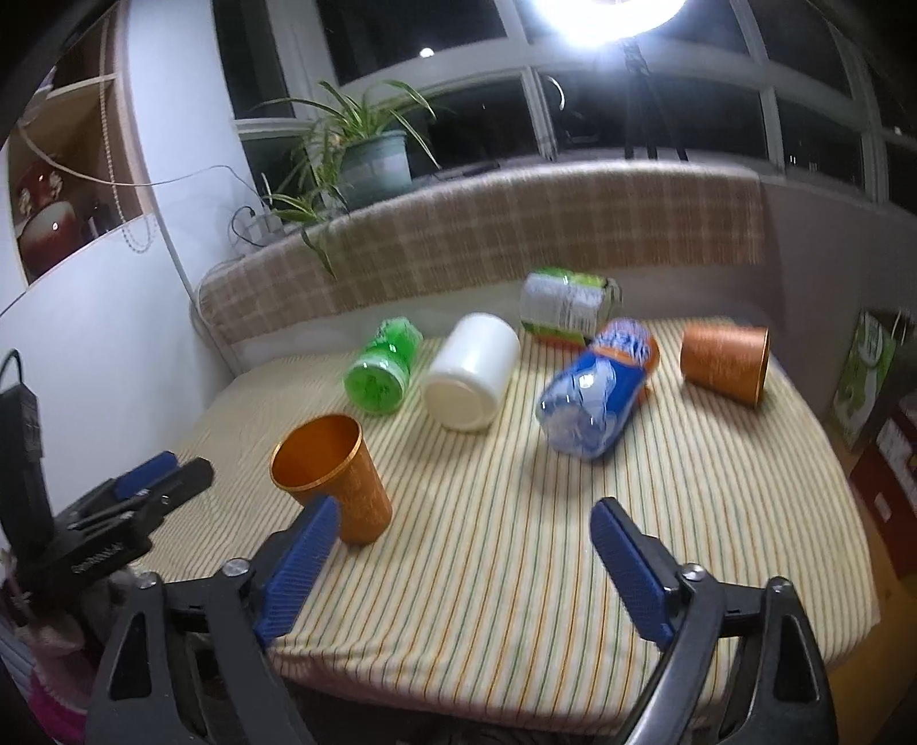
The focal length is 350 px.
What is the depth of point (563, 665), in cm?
15.2
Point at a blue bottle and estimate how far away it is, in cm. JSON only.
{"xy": [596, 395], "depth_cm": 23.7}
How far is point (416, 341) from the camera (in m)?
0.43
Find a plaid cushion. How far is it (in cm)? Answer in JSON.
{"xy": [458, 241], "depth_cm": 41.9}
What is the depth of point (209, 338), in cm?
59.6
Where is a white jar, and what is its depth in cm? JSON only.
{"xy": [472, 377], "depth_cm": 28.9}
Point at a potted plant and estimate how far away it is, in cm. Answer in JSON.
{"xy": [373, 160], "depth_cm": 47.3}
